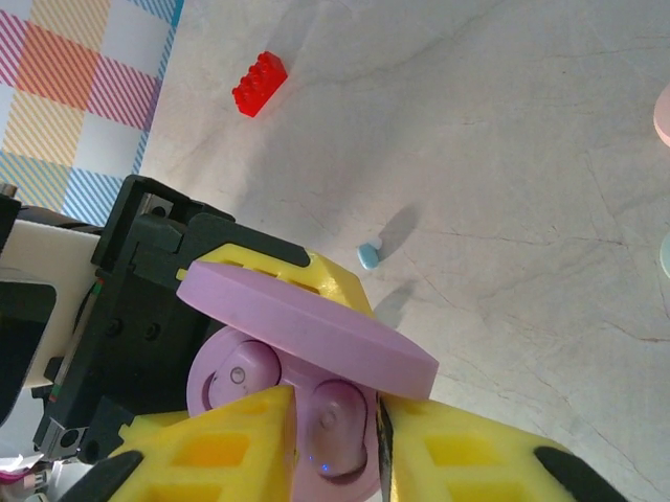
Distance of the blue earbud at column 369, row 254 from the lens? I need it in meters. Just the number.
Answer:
0.327
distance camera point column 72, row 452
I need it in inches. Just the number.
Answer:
5.3
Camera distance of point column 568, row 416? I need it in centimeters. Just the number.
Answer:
23.7
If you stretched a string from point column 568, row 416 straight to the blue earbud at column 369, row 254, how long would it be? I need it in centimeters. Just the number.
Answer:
16.9
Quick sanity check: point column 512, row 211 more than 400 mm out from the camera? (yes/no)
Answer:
no
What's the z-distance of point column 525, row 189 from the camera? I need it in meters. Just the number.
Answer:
0.266
